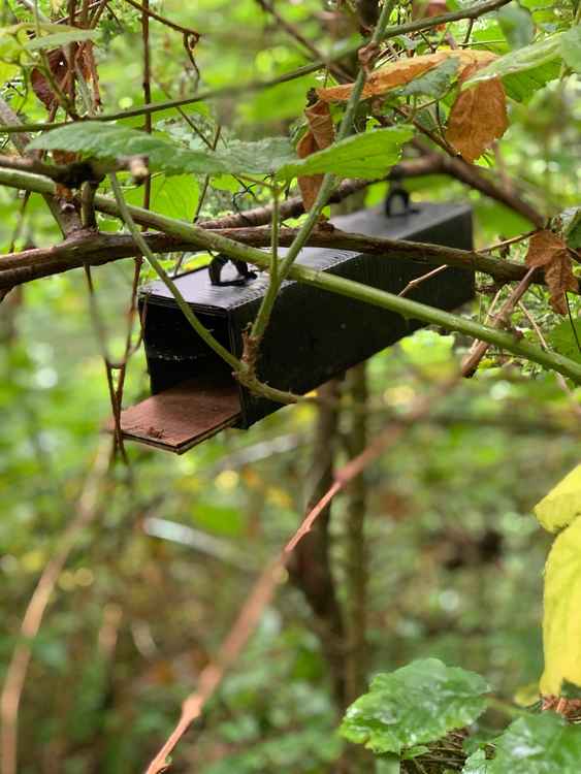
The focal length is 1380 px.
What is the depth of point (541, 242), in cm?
72.3
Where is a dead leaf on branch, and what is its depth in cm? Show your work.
Location: (467, 107)
Opposite edges: (319, 89), (507, 118)
Size in the image = √((507 - 319)² + (118 - 89)²) = 190 px
True size ≈ 9.4 cm
Depth = focal length × true size / size in the image = 1380 × 9.4 / 190 = 68.3 cm
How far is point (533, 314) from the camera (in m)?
0.896
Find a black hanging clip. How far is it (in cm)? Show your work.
Location: (220, 266)
Opposite edges: (207, 267), (255, 276)
Size in the image = √((255 - 207)² + (276 - 267)²) = 49 px
True size ≈ 2.7 cm
Depth = focal length × true size / size in the image = 1380 × 2.7 / 49 = 76.0 cm
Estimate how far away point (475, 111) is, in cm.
68.2
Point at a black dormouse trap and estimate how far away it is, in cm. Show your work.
Location: (291, 327)
Opposite edges: (121, 417), (471, 231)
Size in the image = √((471 - 121)² + (417 - 231)²) = 396 px
True size ≈ 22.8 cm
Depth = focal length × true size / size in the image = 1380 × 22.8 / 396 = 79.5 cm
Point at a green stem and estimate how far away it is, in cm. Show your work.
Location: (169, 280)
Opposite edges: (109, 174), (235, 368)
Size in the image = √((235 - 109)² + (368 - 174)²) = 231 px
True size ≈ 10.8 cm
Depth = focal length × true size / size in the image = 1380 × 10.8 / 231 = 64.5 cm
